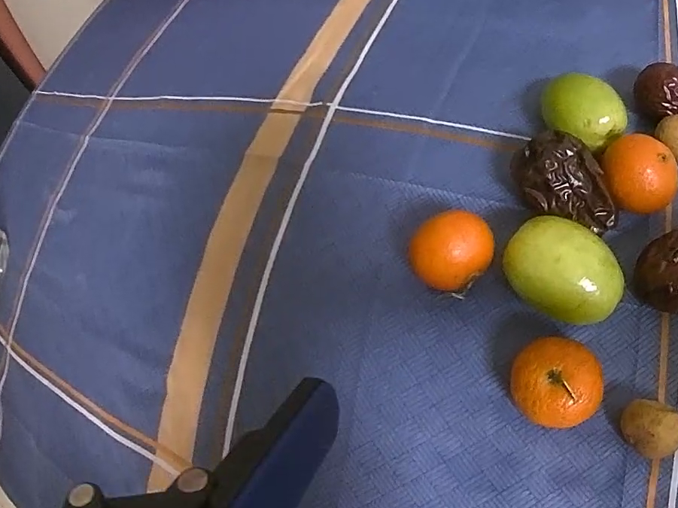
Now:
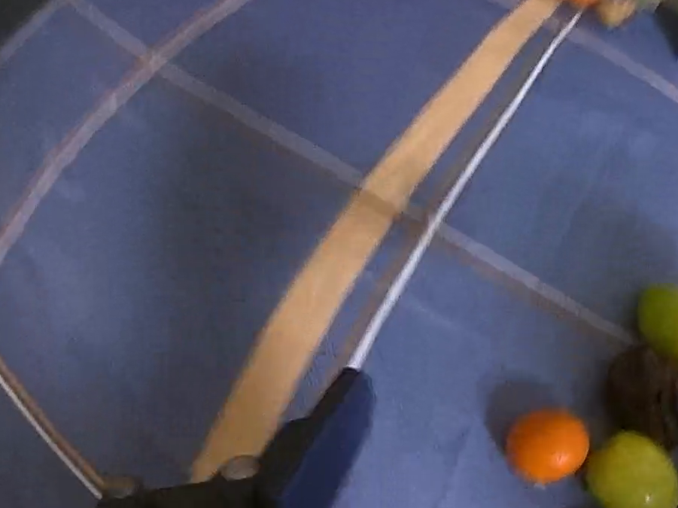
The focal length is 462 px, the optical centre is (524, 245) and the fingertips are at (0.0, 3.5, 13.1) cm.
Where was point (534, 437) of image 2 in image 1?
[427, 239]
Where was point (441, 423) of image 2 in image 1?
[355, 262]
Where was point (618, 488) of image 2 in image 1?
[535, 275]
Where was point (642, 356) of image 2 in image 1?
[533, 138]
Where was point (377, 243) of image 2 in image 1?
[288, 140]
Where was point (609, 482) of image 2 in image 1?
[523, 270]
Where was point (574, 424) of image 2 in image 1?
[470, 218]
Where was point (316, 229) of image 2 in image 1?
[240, 149]
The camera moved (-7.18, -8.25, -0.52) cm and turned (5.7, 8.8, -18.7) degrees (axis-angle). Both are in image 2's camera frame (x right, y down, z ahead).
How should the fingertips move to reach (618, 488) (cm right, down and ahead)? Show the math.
In image 1: (535, 275)
Lens distortion: too large to triangulate
Depth ≈ 17.8 cm
Right of the camera ≈ 4.1 cm
Down from the camera ≈ 10.5 cm
Offset = (right, down, depth) - fingertips = (4.1, 10.5, 17.8) - (0.0, 3.5, 13.1) = (4.1, 7.0, 4.7) cm
Is that point where the fingertips would close? no
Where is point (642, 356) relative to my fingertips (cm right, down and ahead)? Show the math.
In image 1: (533, 138)
Lens distortion: small
With the camera's turn undone = (533, 138) rotated by (-5.7, -8.8, 18.7) degrees = (489, 181)
Shift in y = 181 - 356 = -175 px
Pixels from centre = 181 - 245 = -64 px
Depth = (focal length · move down - pixels from centre · move ahead) / shift = (462 · (-8.25) - (-64) · (-0.52)) / (-175) = (-3811.5 - 33.28) / (-175) = -3844.78 / (-175) = 22.0 cm
Right of the camera ≈ 5.8 cm
Down from the camera ≈ 5.5 cm
Offset = (right, down, depth) - fingertips = (5.8, 5.5, 22.0) - (0.0, 3.5, 13.1) = (5.8, 2.0, 8.9) cm
Is that point where the fingertips would close? no
